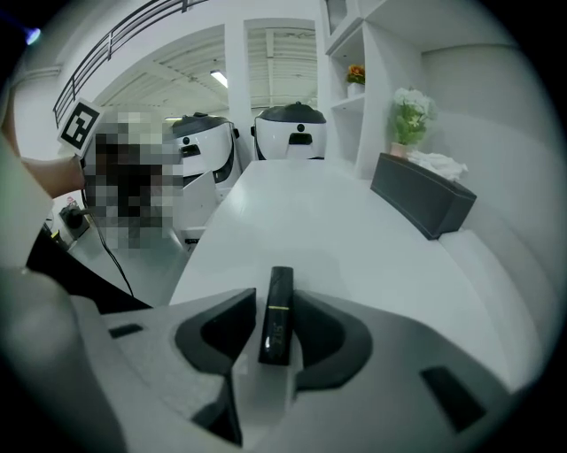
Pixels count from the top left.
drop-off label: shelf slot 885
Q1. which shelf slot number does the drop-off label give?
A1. slot 885

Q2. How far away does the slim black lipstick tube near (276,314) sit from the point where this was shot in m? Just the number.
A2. 0.099

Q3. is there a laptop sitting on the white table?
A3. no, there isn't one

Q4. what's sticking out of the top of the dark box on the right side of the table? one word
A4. tissues

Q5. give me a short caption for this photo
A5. gripper holding a small black tube over a white table

